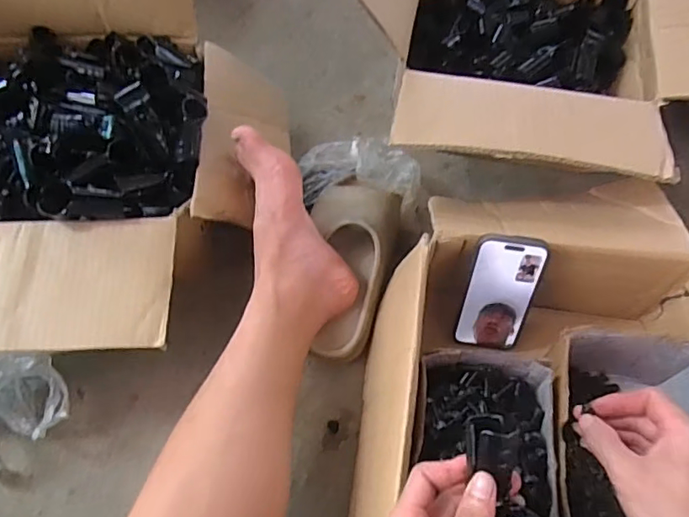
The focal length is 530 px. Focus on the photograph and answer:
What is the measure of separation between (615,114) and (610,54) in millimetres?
212

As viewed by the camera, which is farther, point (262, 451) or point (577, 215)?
point (577, 215)

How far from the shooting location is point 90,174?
53.5cm

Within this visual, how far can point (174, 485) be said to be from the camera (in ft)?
1.32

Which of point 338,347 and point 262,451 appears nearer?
point 262,451

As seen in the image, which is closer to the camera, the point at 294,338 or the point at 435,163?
the point at 294,338

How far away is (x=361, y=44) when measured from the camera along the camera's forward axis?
0.87m

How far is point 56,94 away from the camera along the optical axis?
594mm

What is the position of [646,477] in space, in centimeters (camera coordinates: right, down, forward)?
(20.5, 14.9, 36.0)

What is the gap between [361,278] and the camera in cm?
61.1

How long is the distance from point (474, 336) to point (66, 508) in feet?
1.51

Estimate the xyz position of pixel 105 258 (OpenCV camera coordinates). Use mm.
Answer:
(-237, 0, 524)

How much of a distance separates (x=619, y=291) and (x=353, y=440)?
33.5 centimetres

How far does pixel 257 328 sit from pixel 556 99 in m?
0.44

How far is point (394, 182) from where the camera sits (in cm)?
66.0

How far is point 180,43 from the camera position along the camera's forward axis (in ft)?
2.20

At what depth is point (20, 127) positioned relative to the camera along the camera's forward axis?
0.59 meters

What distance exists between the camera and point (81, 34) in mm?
669

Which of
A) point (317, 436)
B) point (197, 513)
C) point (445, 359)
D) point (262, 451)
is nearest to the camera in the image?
point (197, 513)

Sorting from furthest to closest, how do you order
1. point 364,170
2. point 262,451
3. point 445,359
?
point 364,170
point 445,359
point 262,451

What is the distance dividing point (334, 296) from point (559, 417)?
0.25 m

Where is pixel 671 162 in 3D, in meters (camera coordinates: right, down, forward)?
(0.345, -0.102, 0.559)

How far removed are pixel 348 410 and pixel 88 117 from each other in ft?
1.41
